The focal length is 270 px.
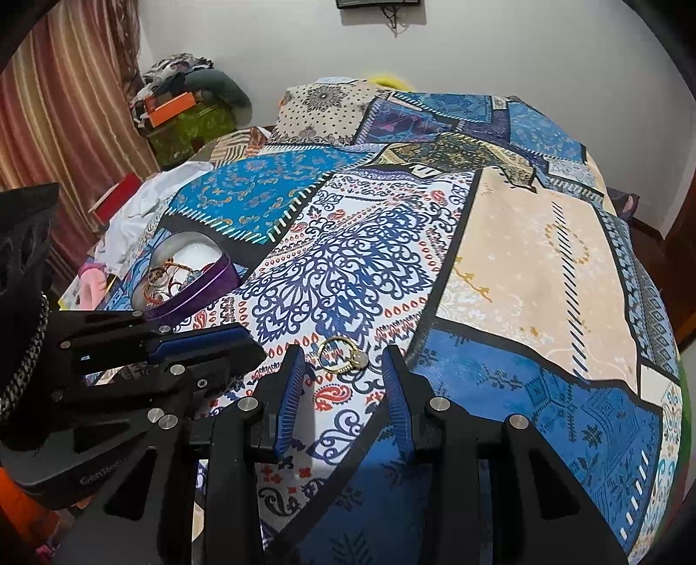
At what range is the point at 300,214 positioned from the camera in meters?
0.261

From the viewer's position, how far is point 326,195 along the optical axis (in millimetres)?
273

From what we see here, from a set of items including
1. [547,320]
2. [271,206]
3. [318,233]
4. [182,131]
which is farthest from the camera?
[182,131]

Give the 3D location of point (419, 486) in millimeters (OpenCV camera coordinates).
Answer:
(28, 70, 73)

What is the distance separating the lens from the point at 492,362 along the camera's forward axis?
109mm

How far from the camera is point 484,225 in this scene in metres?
0.176

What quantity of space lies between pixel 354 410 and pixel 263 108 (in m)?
1.802

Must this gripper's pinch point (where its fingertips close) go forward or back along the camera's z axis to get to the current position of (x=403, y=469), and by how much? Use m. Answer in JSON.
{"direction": "back", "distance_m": 0.049}

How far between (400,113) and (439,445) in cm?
62.3

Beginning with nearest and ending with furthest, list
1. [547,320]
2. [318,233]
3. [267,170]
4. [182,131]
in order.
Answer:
1. [547,320]
2. [318,233]
3. [267,170]
4. [182,131]

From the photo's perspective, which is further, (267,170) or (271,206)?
(267,170)

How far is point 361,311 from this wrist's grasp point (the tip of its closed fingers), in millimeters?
28

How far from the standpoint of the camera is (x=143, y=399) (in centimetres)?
7.9

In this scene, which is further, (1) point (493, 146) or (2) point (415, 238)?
(1) point (493, 146)

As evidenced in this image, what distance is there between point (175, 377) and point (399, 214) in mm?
168

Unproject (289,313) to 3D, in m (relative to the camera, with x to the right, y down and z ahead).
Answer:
(-0.028, 0.014, 0.148)

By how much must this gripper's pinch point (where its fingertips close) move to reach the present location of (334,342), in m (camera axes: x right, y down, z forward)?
(-0.003, -0.009, 0.003)

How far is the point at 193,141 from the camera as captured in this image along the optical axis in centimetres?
104.4

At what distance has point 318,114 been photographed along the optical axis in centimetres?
50.0

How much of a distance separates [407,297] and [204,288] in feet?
0.489

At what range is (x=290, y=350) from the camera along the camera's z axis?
11.3 cm

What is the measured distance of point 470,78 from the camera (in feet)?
2.901

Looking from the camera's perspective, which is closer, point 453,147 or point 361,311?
point 361,311

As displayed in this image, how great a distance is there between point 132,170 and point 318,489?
6.431ft

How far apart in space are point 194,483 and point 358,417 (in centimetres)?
7.0

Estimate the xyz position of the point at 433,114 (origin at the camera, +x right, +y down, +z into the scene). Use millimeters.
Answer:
(227, -415, 515)

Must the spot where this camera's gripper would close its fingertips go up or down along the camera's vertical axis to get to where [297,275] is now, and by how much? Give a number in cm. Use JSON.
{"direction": "up", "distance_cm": 4.4}
